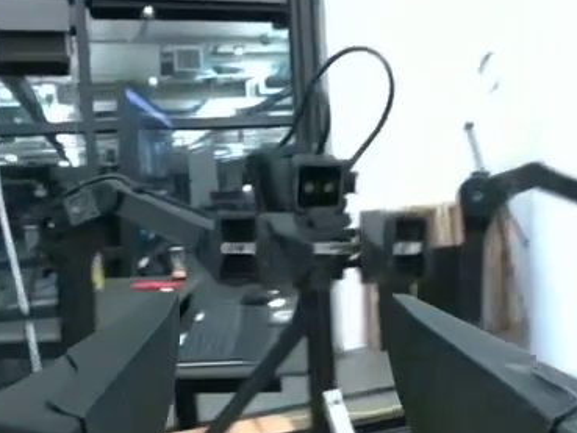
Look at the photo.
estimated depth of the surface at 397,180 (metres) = 3.65
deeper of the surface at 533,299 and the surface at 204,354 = surface at 533,299
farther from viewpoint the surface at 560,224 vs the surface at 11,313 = surface at 560,224
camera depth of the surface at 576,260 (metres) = 3.21
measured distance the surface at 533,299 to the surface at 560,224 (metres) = 0.53
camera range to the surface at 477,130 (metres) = 3.67
